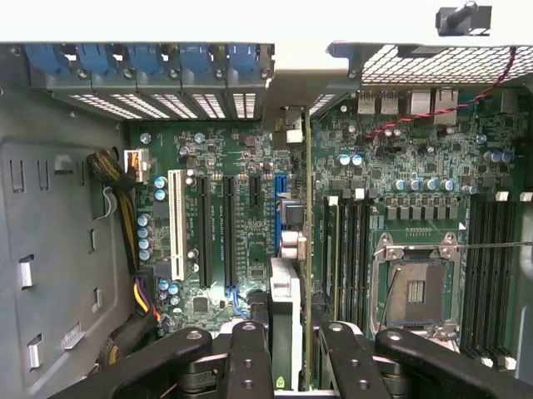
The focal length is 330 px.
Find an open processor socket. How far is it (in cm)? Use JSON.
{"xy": [415, 287], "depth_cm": 27.7}
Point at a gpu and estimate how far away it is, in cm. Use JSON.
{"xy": [286, 291], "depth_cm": 13.0}
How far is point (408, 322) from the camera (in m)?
0.278
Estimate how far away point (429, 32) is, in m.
0.111
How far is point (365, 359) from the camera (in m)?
0.086
